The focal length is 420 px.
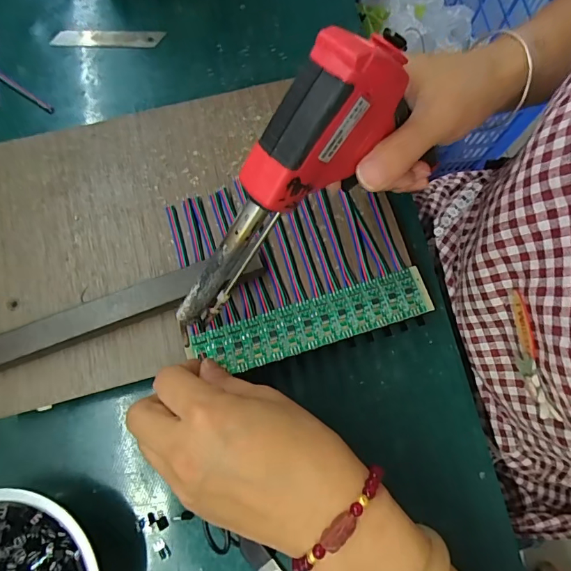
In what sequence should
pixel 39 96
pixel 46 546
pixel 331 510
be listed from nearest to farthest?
pixel 331 510
pixel 46 546
pixel 39 96

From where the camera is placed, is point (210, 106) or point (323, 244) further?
point (210, 106)

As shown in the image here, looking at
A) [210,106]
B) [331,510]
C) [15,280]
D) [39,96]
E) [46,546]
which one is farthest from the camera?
[39,96]

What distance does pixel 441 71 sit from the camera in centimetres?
22.8

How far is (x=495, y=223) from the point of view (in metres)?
0.26

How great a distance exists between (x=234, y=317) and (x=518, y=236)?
7.12 inches

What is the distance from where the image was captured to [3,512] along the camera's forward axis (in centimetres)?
26.0

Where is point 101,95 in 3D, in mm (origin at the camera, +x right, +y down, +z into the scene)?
(-162, -167, 373)

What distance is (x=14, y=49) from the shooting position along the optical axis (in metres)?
0.38

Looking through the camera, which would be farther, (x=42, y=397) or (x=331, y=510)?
(x=42, y=397)

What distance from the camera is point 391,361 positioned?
0.31 m

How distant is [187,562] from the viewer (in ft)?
0.89

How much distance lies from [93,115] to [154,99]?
0.06 meters

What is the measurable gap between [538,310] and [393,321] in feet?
0.28

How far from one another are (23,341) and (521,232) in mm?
306

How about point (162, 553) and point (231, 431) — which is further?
point (162, 553)

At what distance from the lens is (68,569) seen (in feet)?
0.83

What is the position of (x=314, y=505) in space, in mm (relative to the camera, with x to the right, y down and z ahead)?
(13, 100, 193)

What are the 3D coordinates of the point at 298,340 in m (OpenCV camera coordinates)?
(0.009, 0.037, 0.281)

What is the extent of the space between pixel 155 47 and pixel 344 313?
11.87 inches

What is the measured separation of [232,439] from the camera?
19.4 cm

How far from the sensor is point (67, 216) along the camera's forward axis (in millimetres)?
306
